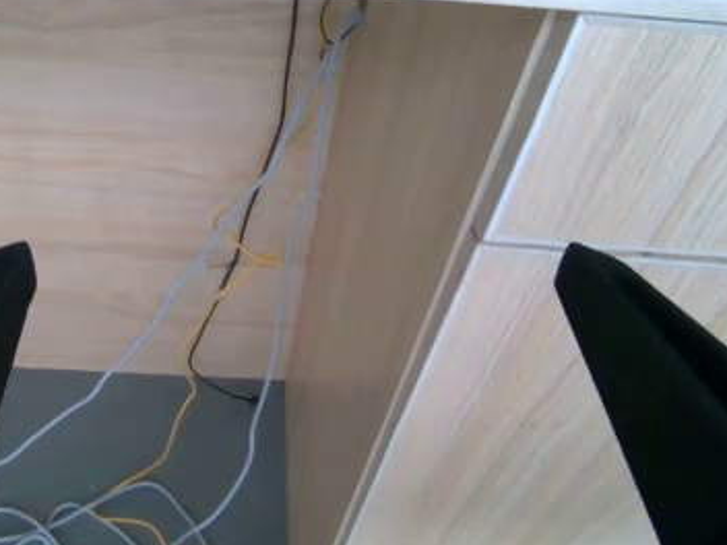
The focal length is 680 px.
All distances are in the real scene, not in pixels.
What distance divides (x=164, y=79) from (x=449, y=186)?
0.541 m

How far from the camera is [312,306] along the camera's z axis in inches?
37.51

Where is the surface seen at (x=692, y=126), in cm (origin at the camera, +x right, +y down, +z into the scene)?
(14.7, -6.5, 34.7)

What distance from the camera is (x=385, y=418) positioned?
0.521 meters

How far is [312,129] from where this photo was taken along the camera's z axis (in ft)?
2.917

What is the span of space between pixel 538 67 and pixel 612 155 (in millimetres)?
60

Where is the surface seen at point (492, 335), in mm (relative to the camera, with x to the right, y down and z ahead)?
(78, 40, 445)

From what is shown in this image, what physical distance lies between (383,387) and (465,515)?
0.169 meters

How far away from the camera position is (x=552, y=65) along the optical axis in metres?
0.318

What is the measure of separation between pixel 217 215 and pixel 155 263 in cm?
14.0

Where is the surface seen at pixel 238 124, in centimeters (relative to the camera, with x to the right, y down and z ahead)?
(-16.0, -18.8, 89.3)

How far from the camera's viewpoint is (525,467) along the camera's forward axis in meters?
0.567

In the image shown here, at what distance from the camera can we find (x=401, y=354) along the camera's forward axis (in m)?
0.494

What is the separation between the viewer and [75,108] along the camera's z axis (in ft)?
2.801

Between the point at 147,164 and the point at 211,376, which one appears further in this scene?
the point at 211,376

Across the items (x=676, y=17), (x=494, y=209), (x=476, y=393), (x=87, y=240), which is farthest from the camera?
(x=87, y=240)

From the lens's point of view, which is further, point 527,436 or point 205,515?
point 205,515

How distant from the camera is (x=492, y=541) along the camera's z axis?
2.194 feet

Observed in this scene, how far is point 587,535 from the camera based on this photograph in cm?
66.3

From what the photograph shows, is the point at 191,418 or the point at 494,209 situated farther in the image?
the point at 191,418

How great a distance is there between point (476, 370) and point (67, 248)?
76.0cm

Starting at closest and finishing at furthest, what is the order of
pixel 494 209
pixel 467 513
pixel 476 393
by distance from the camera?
pixel 494 209 < pixel 476 393 < pixel 467 513

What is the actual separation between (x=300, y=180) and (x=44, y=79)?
0.353m
